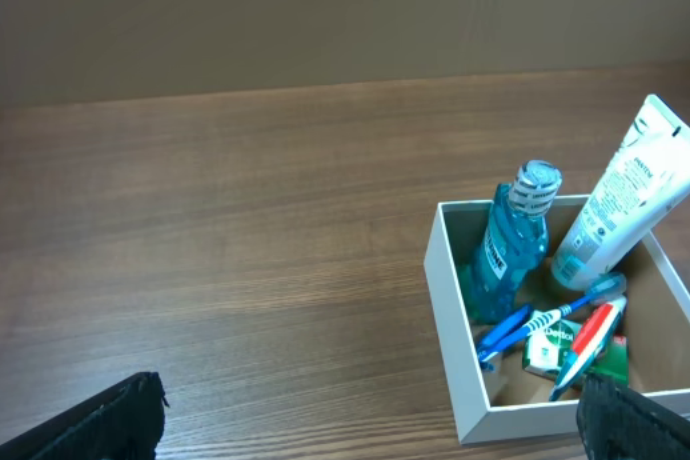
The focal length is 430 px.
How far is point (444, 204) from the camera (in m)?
0.390
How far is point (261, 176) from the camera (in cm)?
54.5
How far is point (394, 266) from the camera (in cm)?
47.1
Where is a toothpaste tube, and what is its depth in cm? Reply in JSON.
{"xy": [664, 160], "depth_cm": 30.9}
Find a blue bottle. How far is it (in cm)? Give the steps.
Pixel: (510, 252)
Endpoints: (486, 231), (544, 258)
Apparent size = sqrt((544 - 486)^2 + (258 - 231)^2) = 64 px
Actual size: about 5.5 cm
Distance = focal length * actual size / apparent size = 430 * 5.5 / 64 = 37.0 cm
